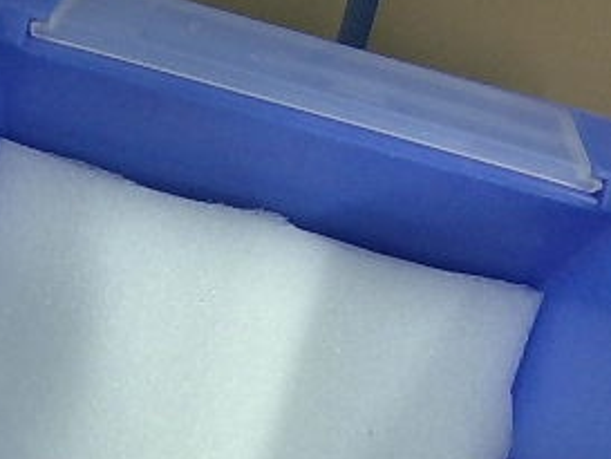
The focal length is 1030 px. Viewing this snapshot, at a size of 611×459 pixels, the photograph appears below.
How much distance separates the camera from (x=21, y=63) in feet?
0.898

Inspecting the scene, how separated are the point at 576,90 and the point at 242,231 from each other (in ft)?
0.421

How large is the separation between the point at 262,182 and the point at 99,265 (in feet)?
0.177

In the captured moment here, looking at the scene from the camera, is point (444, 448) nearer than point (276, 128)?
No

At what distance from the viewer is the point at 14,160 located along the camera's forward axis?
0.986 ft

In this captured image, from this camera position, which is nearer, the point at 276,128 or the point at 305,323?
the point at 276,128

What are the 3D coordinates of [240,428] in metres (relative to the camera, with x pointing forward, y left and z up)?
(0.305, 0.019, -0.059)

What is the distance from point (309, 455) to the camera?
12.11 inches

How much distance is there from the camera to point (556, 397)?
299mm

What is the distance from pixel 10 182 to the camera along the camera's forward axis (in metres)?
0.300

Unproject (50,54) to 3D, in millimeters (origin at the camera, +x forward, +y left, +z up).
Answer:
(272, 67, 46)

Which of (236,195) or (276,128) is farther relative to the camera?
(236,195)

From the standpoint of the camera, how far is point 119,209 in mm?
304

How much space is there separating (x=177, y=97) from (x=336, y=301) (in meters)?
0.079

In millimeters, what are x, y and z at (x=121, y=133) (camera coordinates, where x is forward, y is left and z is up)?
(293, 52, 27)

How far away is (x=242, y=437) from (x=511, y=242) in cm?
9.7

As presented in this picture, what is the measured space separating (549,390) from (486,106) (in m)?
0.083

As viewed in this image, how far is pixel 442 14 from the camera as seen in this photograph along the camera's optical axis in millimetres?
356

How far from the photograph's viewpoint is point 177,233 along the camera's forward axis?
0.306 meters

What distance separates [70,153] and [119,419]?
0.081m

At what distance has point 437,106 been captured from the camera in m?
0.292
